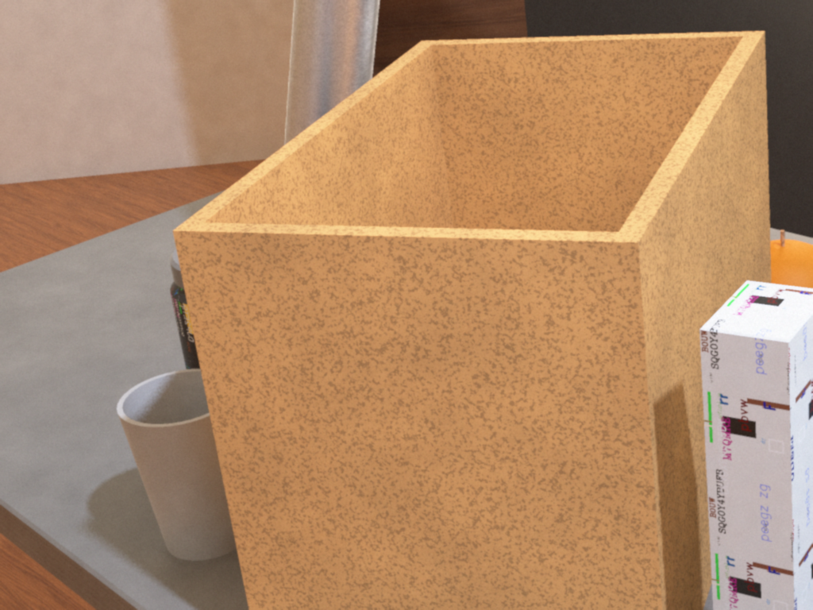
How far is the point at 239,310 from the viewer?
0.628m

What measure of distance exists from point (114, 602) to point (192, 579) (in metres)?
0.045

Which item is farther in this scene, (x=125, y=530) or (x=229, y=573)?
(x=125, y=530)

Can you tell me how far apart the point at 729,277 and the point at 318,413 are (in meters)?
0.226

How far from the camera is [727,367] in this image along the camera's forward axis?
1.785ft

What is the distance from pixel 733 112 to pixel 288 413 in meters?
0.265

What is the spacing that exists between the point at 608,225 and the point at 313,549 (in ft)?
0.988

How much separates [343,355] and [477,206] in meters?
0.297

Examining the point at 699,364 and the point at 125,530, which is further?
the point at 125,530

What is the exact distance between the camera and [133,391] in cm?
79.2

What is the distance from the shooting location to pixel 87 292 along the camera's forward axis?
1.171 m

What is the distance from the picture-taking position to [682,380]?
632 millimetres

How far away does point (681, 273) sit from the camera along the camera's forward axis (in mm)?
622

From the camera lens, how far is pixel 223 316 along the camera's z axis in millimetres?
632

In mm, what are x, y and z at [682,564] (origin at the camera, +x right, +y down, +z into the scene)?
(121, 114, 649)

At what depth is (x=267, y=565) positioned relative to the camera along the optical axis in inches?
26.95

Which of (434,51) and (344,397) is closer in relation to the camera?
(344,397)

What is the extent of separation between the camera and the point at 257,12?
3.336m

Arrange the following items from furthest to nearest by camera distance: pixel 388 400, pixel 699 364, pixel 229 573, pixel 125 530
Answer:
pixel 125 530 → pixel 229 573 → pixel 699 364 → pixel 388 400

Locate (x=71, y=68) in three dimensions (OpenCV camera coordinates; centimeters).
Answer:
(-77.8, -54.9, 342.5)

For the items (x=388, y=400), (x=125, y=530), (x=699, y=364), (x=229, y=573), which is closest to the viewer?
(x=388, y=400)

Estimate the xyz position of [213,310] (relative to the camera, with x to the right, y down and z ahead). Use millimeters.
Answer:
(-83, 2, 633)

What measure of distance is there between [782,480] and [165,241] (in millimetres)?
796
